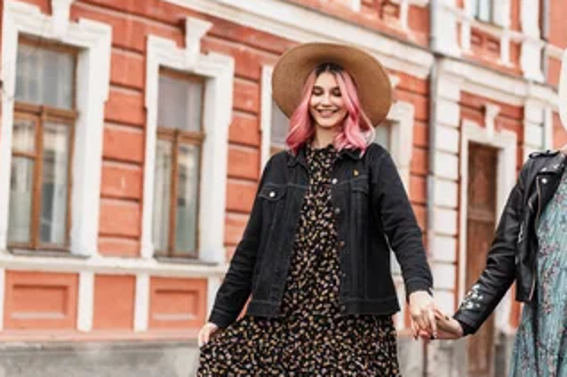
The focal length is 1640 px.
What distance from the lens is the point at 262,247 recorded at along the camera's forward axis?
5.69 meters

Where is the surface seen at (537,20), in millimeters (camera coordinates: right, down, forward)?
(4055, -2682, 26111)

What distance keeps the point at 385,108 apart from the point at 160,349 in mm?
11446

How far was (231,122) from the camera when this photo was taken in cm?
1839

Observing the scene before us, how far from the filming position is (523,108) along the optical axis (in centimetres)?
2548

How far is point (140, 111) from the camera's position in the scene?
16.9m

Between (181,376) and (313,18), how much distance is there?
194 inches

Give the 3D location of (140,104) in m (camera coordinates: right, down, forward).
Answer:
(-1.47, -0.86, 16.89)

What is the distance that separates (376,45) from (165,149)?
15.1 ft

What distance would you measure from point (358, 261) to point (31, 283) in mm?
10244

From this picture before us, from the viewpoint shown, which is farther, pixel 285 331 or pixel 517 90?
pixel 517 90

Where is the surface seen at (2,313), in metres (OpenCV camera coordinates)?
(-2.55, 1.14, 15.02)

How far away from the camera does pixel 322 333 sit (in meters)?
5.54

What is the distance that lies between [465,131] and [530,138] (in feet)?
7.75

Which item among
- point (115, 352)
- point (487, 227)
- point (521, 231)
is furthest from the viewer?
point (487, 227)

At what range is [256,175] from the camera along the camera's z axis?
1891 cm

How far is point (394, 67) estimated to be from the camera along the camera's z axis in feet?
71.1

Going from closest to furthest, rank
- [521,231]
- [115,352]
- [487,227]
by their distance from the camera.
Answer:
[521,231], [115,352], [487,227]

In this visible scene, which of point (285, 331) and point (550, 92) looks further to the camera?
point (550, 92)

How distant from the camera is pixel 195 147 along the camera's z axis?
18059mm

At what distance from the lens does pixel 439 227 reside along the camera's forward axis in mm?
22773

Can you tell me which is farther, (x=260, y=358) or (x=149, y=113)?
(x=149, y=113)

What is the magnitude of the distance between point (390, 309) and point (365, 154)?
552 mm
